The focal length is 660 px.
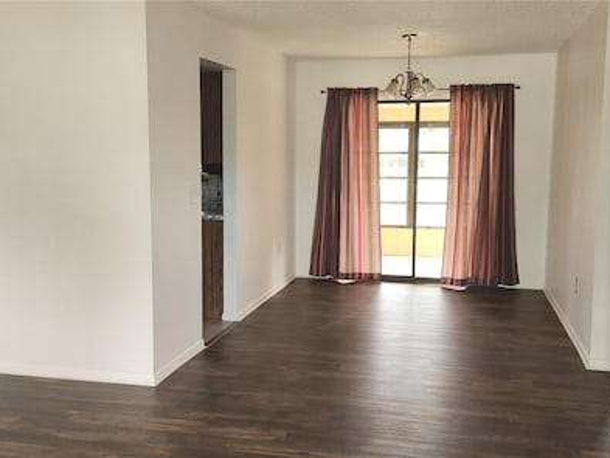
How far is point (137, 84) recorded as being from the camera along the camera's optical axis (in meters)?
3.55

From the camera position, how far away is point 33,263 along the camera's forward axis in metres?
3.81

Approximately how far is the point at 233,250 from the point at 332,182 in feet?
6.45

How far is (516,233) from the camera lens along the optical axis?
260 inches

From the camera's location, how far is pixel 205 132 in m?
5.17

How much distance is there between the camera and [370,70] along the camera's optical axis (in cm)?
670

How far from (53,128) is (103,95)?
36 cm

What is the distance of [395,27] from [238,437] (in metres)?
3.15

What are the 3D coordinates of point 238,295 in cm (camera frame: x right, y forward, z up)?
(-52, 521, -52)

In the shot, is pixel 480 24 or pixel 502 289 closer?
pixel 480 24

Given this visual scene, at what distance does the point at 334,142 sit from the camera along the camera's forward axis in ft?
22.2

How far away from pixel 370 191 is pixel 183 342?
3.17 metres

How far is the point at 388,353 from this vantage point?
14.4ft

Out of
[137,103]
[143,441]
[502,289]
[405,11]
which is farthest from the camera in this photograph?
[502,289]

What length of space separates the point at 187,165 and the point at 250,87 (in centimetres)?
145

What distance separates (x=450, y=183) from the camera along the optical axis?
21.6 ft

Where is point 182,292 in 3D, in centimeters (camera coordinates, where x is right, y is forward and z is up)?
(-76, 412, -40)

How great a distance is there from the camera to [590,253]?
420cm

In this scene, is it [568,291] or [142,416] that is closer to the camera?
[142,416]

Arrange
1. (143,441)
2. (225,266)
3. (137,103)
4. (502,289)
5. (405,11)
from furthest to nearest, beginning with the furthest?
(502,289), (225,266), (405,11), (137,103), (143,441)

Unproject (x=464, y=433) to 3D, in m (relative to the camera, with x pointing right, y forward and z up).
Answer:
(0.75, 3.11, -0.96)

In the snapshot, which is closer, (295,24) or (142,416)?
(142,416)

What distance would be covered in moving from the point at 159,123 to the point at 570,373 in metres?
2.81
